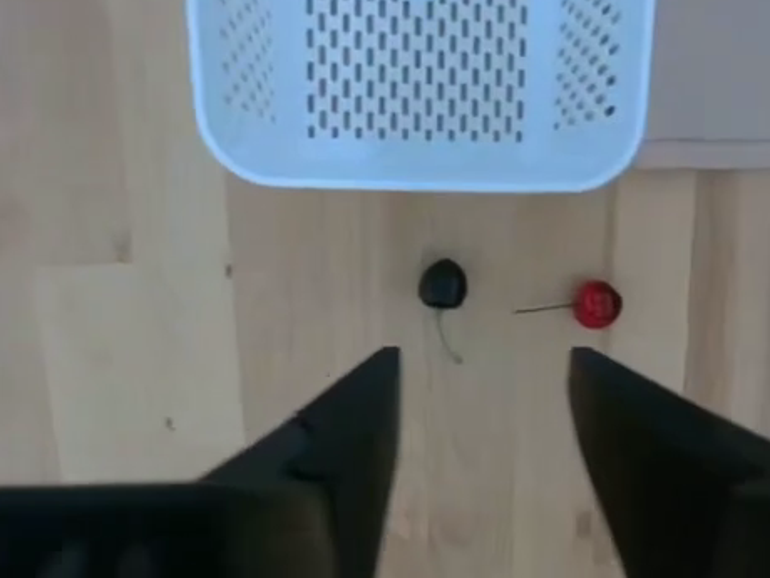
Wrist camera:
quick one: in the image, would the tub @ (422, 76) go down or up to get to the dark berry?
down
What horizontal direction, left or right, takes the red cherry to the dark berry in this picture?
left
In the photo, is the tub @ (422, 76) right or left of the red cherry?
left
Against the tub @ (422, 76), is the red cherry down or up in the picture?
down
